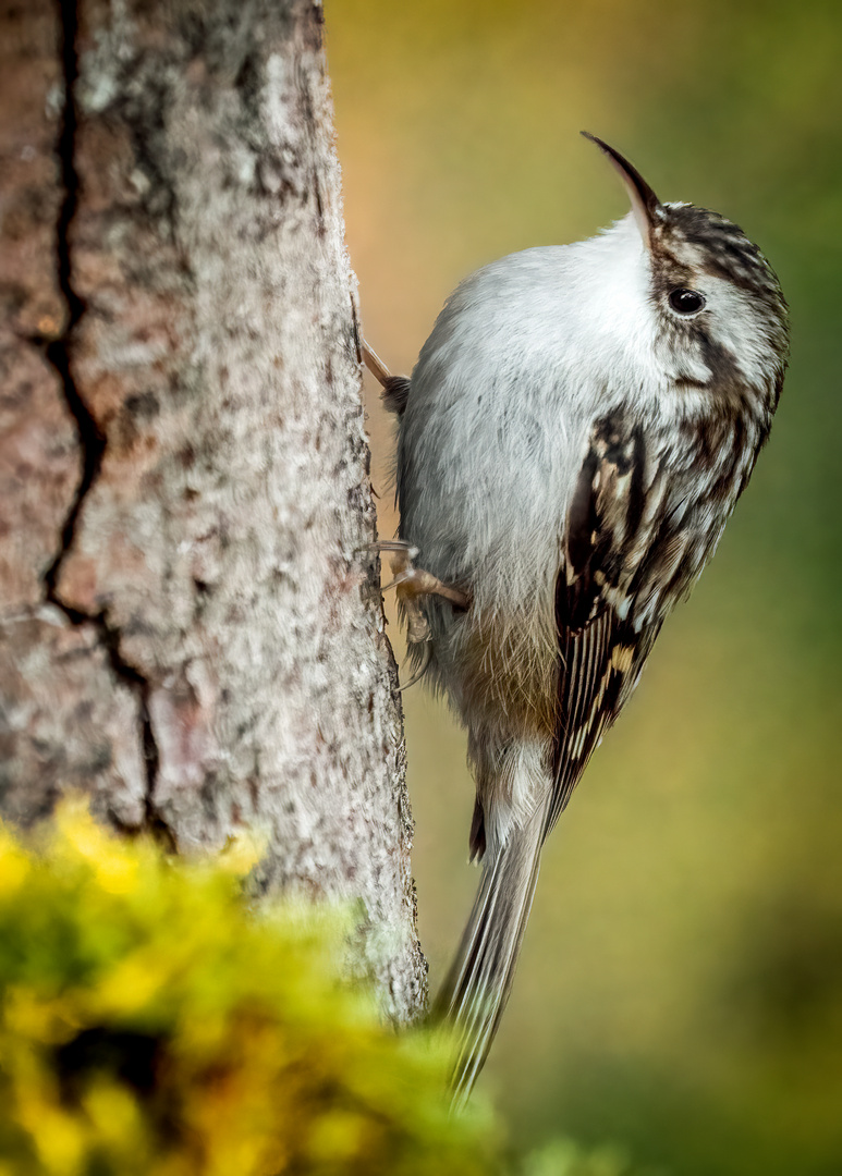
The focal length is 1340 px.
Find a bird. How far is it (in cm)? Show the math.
Pixel: (570, 513)
Edges: (456, 1105), (639, 174)
Size in pixels = √((639 − 456)² + (1105 − 174)²) = 949 px
True size ≈ 11.5 cm
Distance = focal length × true size / size in pixels = 1340 × 11.5 / 949 = 16.2 cm
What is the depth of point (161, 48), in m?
0.105
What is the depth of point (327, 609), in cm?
12.0
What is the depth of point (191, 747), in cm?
10.9
